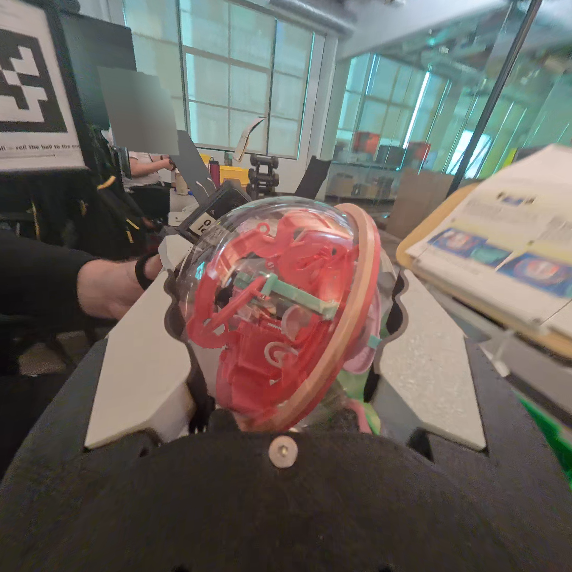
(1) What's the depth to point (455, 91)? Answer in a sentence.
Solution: Point (455, 91) appears at a camera distance of 4473 millimetres.
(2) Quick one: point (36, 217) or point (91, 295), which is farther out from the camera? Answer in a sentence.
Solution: Comparing how far point (91, 295) and point (36, 217) are from the camera, the farther is point (36, 217).
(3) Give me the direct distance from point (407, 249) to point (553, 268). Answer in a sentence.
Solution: The estimated distance from point (553, 268) to point (407, 249) is 206 millimetres.
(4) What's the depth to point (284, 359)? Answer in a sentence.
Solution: The estimated depth of point (284, 359) from the camera is 111 millimetres.
